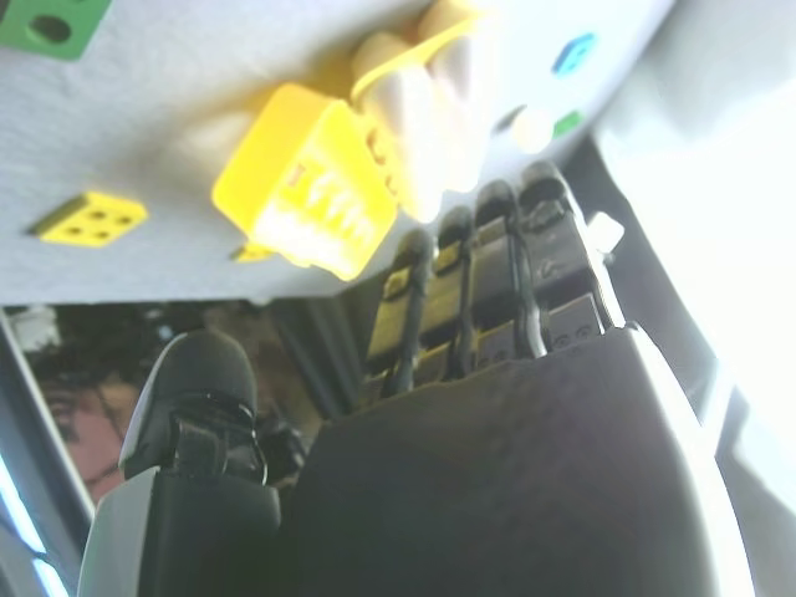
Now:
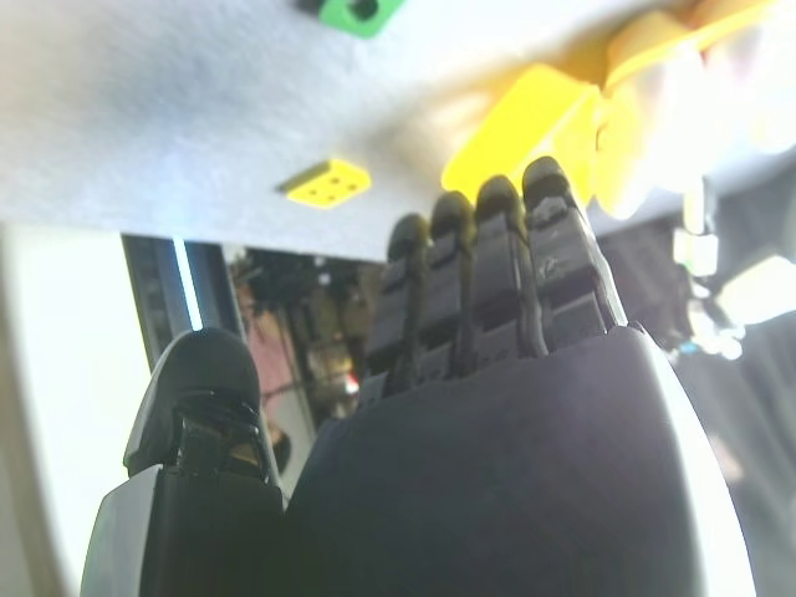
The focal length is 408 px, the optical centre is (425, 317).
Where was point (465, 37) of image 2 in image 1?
[196, 57]
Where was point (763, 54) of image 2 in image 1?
[473, 63]
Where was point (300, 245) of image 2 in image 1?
[87, 294]
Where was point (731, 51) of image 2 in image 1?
[448, 62]
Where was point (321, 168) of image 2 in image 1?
[77, 203]
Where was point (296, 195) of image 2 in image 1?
[55, 237]
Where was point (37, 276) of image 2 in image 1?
out of view
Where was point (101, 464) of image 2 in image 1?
out of view
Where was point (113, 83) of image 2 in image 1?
out of view
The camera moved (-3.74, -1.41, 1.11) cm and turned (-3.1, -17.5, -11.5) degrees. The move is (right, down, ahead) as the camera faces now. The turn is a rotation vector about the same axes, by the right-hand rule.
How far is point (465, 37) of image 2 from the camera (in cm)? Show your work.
Match in image 1: (196, 57)
Lens distortion: small
With the camera's turn undone = (196, 57) rotated by (3.1, 17.5, 11.5) degrees = (386, 25)
Shift in x = 386 - 465 = -79 px
Pixels from centre = 386 - 425 = -39 px
Depth = (focal length * move right - pixels from centre * move ahead) / shift = (408 * (-3.74) - (-39) * 1.11) / (-79) = (-1525.92 - (-43.29)) / (-79) = -1482.63 / (-79) = 18.8 cm
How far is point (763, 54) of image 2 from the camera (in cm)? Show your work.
Match in image 1: (473, 63)
Lens distortion: too large to triangulate
Depth by eye ~ 18.4 cm
